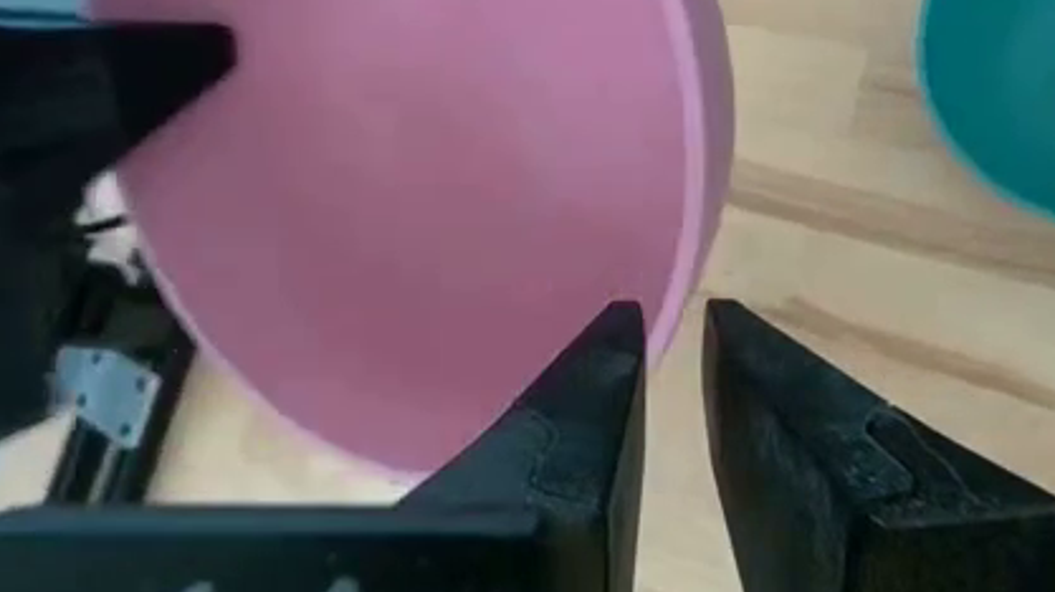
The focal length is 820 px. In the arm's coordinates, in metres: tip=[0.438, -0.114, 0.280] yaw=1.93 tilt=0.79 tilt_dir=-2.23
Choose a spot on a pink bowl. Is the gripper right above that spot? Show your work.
Pink bowl: at (403, 99)
Where the gripper would land: (947, 419)
Offset right in the image ≈ -0.090 m
Offset up in the image ≈ 0.071 m
Image right, in the arm's axes = (cos(yaw), sin(yaw)) = (cos(1.93), sin(1.93)) = (-0.352, 0.936)
Image up, in the arm's axes = (-sin(yaw), cos(yaw)) = (-0.936, -0.352)
Move = offset right × image right + offset up × image up = -0.090 × (-0.352, 0.936) + 0.071 × (-0.936, -0.352) = (-0.035, -0.109) m
Goal = tip + move = (0.438, -0.114) + (-0.035, -0.109) = (0.403, -0.223) m
Distance to move = √((-0.035)² + (-0.109)²) = 0.114 m
Lined up (within 0.02 m)? 0.114 ≥ 0.02, so no
